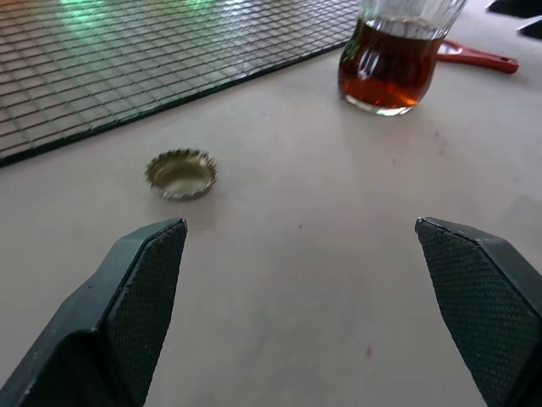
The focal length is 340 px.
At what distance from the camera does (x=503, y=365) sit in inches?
2.52

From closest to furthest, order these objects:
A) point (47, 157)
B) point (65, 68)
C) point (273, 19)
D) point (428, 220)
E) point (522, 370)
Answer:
point (522, 370) → point (428, 220) → point (47, 157) → point (65, 68) → point (273, 19)

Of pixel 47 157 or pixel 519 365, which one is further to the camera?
pixel 47 157

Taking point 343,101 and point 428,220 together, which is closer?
point 428,220

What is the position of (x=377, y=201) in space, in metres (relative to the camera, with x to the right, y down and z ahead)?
(0.053, -0.002, 0.168)

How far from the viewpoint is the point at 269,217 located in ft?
0.50

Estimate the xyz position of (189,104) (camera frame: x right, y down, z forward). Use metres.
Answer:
(-0.050, -0.061, 0.202)

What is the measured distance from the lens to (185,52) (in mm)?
235

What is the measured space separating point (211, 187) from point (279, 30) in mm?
190

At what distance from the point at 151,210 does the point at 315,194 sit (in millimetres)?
77

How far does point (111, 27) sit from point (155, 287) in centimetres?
24.8

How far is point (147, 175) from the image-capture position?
155 mm

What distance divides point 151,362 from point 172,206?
8.7 centimetres

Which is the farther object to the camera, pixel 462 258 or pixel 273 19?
pixel 273 19

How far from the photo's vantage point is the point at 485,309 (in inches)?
2.73

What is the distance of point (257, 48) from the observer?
0.831 ft

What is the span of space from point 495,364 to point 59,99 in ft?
0.71

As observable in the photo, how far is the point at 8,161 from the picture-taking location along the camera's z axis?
152mm

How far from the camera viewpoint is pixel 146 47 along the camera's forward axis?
0.23 metres

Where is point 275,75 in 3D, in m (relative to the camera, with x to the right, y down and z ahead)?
(0.003, -0.093, 0.239)

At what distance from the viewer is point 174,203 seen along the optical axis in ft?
0.49

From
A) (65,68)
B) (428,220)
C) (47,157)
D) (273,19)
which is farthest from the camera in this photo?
(273,19)

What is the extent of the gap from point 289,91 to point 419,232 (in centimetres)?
15.7
